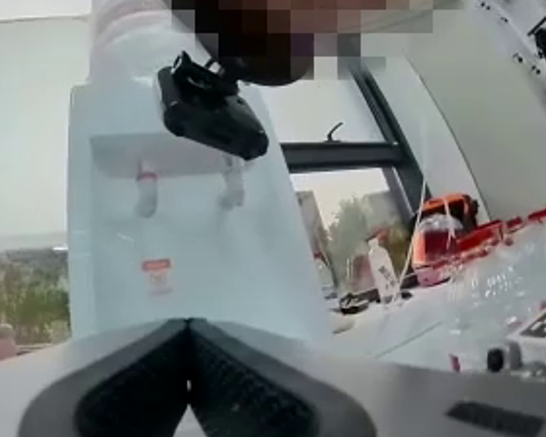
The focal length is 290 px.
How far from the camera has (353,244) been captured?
141.6 cm

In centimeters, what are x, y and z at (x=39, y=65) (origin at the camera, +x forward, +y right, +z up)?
(90.6, -99.2, 67.5)

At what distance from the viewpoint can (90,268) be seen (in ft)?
0.886

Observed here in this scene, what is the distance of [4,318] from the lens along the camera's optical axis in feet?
2.179

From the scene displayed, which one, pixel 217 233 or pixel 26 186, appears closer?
pixel 217 233

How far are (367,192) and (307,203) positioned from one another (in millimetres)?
398

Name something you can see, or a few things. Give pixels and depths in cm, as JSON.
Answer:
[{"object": "dispenser", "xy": [176, 207], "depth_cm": 36.5}]

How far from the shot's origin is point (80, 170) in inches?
11.47

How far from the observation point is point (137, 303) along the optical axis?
0.305 m

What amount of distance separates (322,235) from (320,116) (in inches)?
23.11

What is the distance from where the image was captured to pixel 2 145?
0.764 meters

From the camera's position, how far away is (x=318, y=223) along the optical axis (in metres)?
1.348

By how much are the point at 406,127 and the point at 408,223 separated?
1.643 ft

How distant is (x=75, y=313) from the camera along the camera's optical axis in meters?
0.249

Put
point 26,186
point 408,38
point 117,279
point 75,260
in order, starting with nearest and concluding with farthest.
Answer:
point 75,260
point 117,279
point 26,186
point 408,38

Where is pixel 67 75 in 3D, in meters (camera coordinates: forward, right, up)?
(0.954, -0.856, 0.619)

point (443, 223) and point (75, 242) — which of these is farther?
point (443, 223)

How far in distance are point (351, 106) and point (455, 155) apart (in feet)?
1.916
